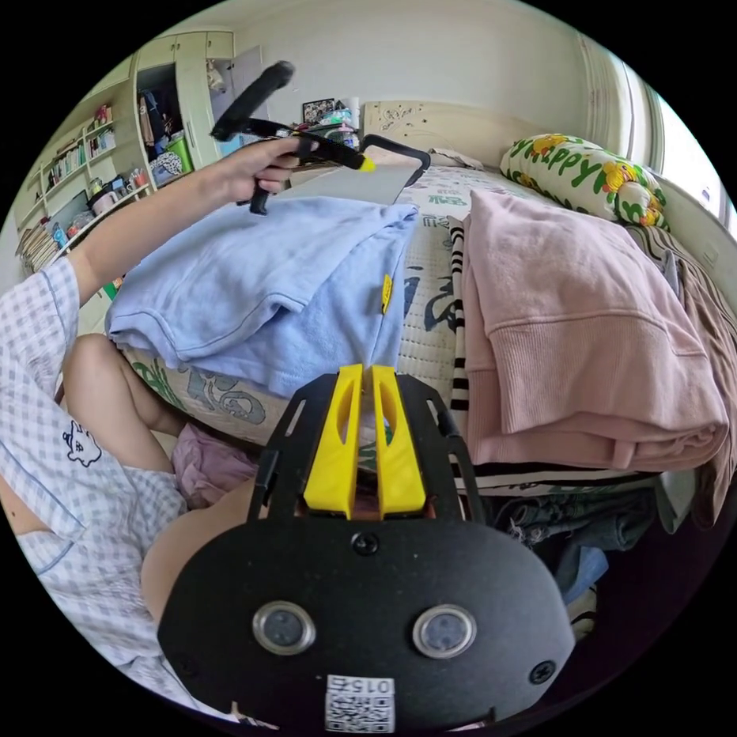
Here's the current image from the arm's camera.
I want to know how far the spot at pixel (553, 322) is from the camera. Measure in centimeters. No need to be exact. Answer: Looks like 14 cm.
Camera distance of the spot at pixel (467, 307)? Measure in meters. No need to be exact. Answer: Depth: 0.21 m.
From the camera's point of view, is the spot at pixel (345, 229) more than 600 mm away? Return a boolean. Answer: false
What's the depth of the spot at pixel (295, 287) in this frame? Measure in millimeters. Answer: 198 mm.
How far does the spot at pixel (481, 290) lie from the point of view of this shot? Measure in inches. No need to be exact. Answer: 8 in or so.
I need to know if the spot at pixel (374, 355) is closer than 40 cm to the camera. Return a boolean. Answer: true
